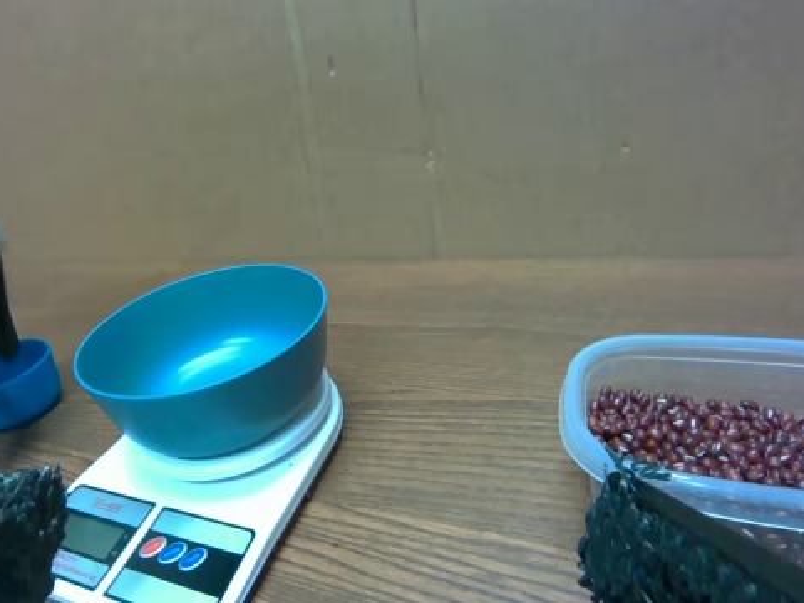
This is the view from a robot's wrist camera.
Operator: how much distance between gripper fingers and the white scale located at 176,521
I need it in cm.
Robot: 25.4 centimeters.
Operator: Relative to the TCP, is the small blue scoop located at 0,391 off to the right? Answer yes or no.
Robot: No.
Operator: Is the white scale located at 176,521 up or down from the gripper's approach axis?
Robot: Down.
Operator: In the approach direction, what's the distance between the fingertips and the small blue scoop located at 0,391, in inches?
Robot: 11.6 inches.
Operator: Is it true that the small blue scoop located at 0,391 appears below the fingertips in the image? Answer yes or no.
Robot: No.
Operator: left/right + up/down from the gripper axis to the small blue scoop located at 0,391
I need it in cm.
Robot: 27.3 centimeters left, 17.9 centimeters down.
